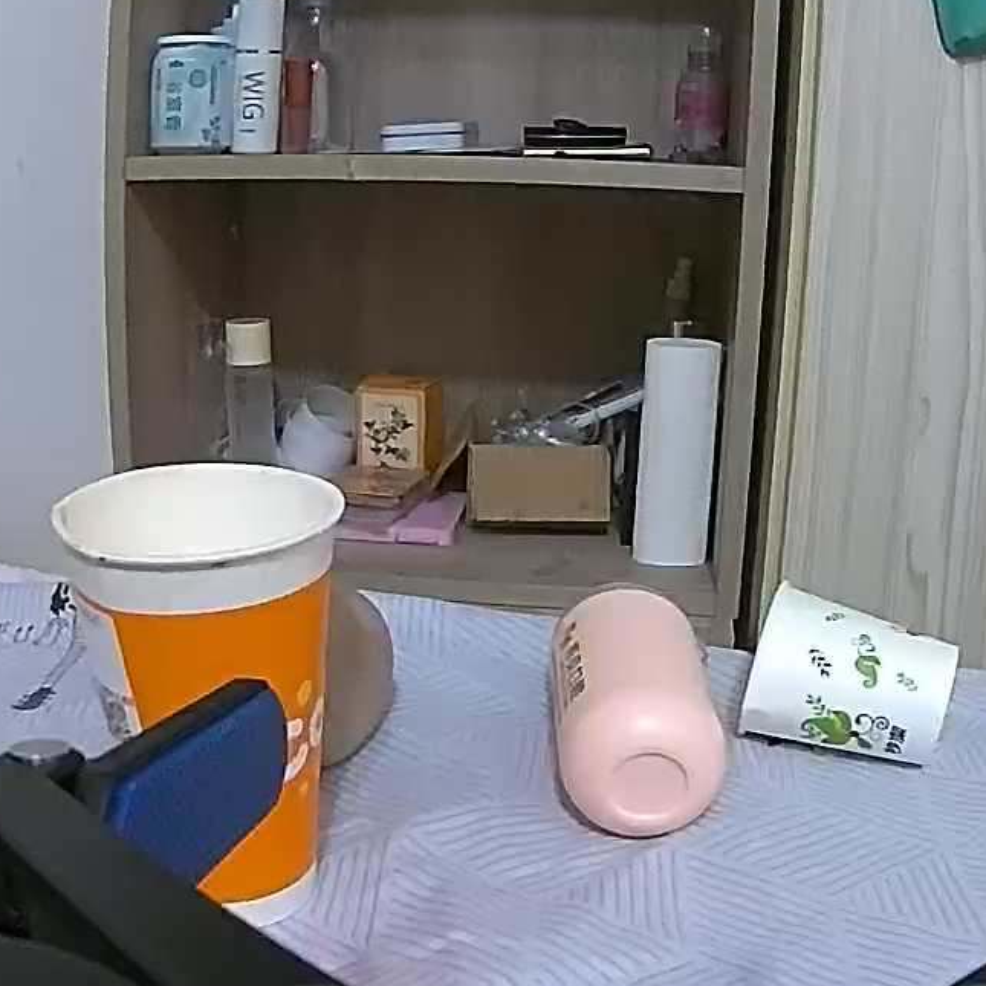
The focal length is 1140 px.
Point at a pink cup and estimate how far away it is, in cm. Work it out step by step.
Position in the image: (639, 719)
Endpoints: (551, 717), (719, 708)
Size in pixels = √((719 − 551)² + (717 − 708)²) = 168 px
True size ≈ 6.1 cm
Distance from the camera = focal length × true size ÷ size in pixels = 1140 × 6.1 ÷ 168 = 41.4 cm
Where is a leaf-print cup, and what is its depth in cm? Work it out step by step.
Position in the image: (852, 681)
Endpoints: (832, 751), (870, 615)
Size in pixels = √((870 − 832)² + (751 − 615)²) = 141 px
True size ≈ 5.9 cm
Distance from the camera = focal length × true size ÷ size in pixels = 1140 × 5.9 ÷ 141 = 47.7 cm
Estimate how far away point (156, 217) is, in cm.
85.0
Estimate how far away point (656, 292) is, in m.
1.082
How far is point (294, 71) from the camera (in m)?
0.843
